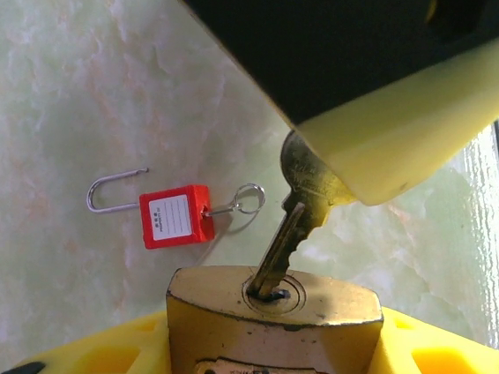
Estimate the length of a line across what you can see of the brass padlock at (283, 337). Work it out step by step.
True size ≈ 4.5 cm
Endpoints: (169, 337), (378, 337)
Apparent size = 378 − 169 = 209 px
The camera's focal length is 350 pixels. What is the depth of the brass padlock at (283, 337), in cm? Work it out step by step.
Distance = focal length × true size ÷ apparent size = 350 × 4.5 ÷ 209 = 7.5 cm
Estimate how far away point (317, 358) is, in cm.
7.2
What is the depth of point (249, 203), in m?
0.239
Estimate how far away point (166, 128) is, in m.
0.259
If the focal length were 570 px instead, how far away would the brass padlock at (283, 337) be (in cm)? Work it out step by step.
Distance = focal length × true size ÷ apparent size = 570 × 4.5 ÷ 209 = 12.3 cm
